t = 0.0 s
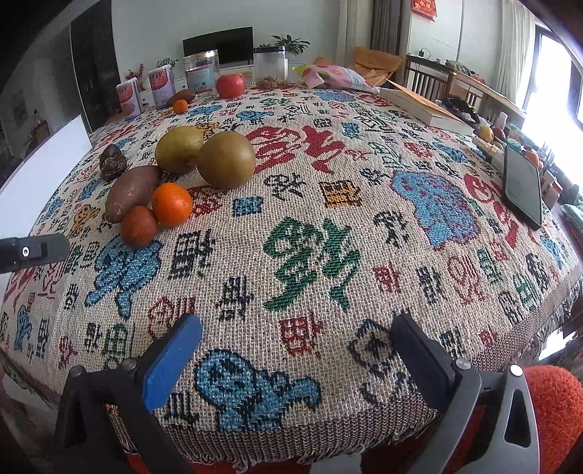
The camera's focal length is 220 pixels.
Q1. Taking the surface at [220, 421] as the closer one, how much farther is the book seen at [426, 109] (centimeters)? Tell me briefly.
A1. Estimated 22.9cm.

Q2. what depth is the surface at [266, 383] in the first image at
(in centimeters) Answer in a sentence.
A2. It's about 9.2cm away.

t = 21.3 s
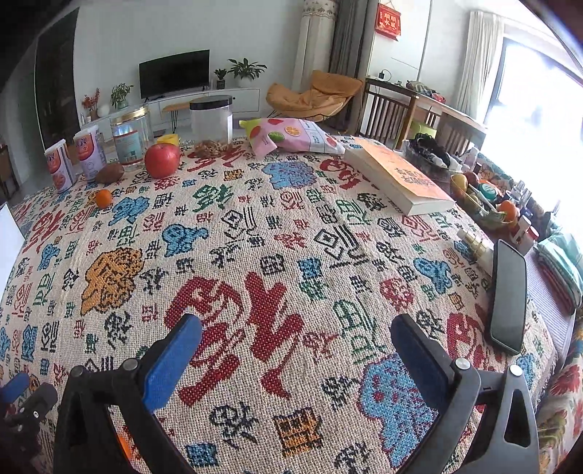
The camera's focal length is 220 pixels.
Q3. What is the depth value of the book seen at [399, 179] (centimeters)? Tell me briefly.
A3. About 32.2cm.

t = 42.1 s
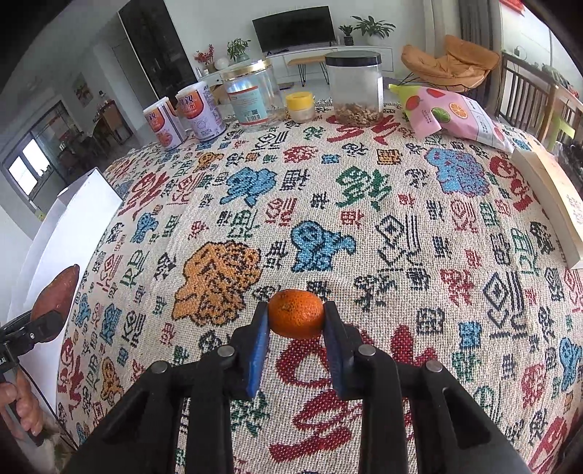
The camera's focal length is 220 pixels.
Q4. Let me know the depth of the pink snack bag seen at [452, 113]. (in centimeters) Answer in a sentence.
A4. The camera is 21.3cm from the pink snack bag seen at [452, 113].

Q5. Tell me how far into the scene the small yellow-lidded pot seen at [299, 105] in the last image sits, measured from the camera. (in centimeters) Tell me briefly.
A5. Somewhere near 30.8cm.

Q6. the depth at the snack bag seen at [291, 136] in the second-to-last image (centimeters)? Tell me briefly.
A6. About 38.7cm from the camera.

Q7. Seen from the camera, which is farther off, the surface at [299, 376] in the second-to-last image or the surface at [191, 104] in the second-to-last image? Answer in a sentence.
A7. The surface at [191, 104] in the second-to-last image is the more distant one.

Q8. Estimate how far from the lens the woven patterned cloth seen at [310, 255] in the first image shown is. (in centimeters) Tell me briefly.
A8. Roughly 13.6cm from the viewpoint.

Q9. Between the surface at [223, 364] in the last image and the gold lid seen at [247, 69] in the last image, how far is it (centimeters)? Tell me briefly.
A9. Straight line: 37.7cm.

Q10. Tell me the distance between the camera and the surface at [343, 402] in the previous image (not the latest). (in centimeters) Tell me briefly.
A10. Close to 14.0cm.

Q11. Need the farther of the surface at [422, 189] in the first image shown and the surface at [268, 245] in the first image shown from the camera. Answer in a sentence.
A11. It would be the surface at [422, 189] in the first image shown.

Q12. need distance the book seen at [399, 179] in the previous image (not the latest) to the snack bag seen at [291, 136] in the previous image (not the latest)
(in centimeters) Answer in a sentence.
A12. I get 21.2cm.

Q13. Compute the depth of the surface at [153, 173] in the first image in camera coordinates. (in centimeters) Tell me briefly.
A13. Estimated at 16.7cm.

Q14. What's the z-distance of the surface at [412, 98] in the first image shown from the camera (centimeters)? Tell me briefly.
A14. Roughly 34.5cm from the viewpoint.

